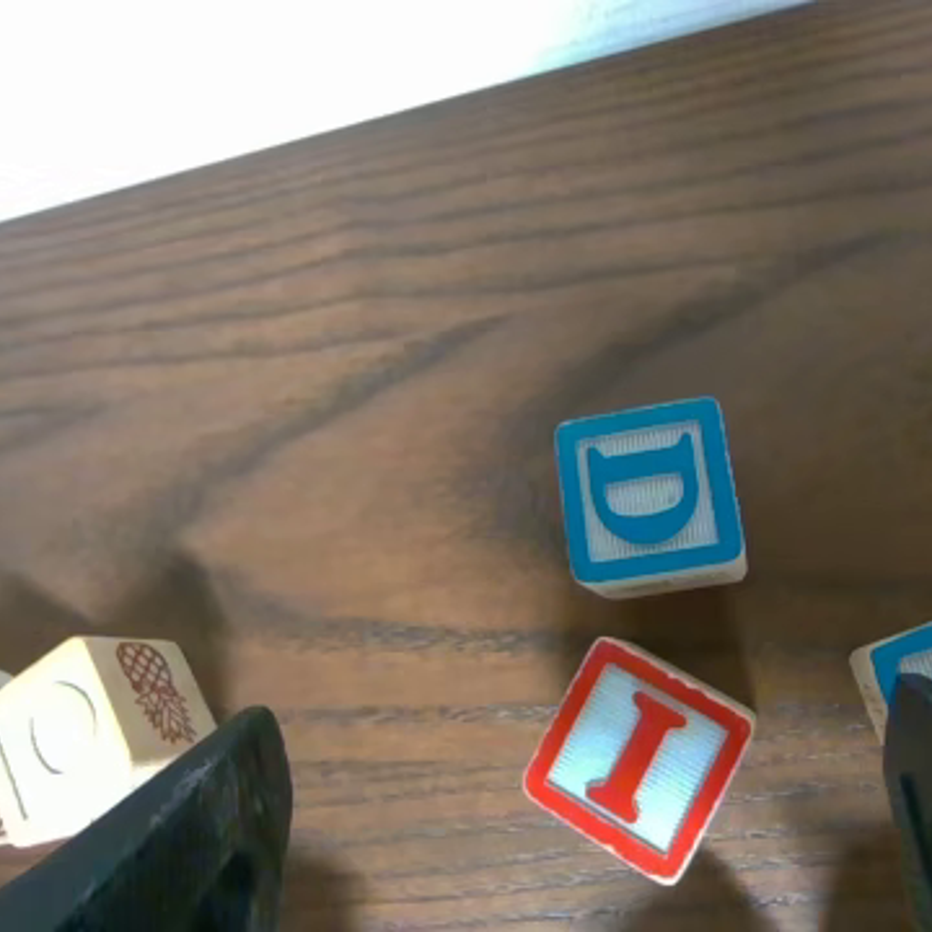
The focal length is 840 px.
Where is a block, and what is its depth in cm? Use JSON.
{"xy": [640, 749], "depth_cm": 13.8}
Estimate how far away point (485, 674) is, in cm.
17.7
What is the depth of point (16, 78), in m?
0.20
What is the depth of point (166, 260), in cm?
22.5
